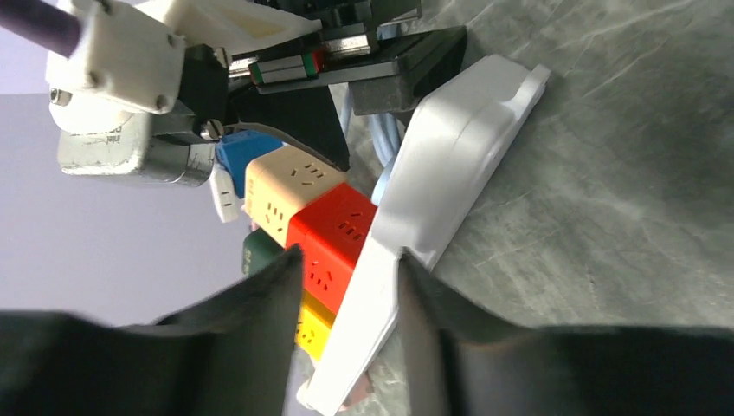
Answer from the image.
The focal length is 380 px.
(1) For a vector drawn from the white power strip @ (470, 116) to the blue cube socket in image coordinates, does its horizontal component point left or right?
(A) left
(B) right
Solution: A
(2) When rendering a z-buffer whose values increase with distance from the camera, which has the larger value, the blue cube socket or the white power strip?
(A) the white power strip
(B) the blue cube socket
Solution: B
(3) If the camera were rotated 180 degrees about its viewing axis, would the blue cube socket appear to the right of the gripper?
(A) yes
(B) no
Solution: A
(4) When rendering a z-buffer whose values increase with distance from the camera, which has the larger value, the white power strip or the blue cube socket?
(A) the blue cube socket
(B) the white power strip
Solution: A
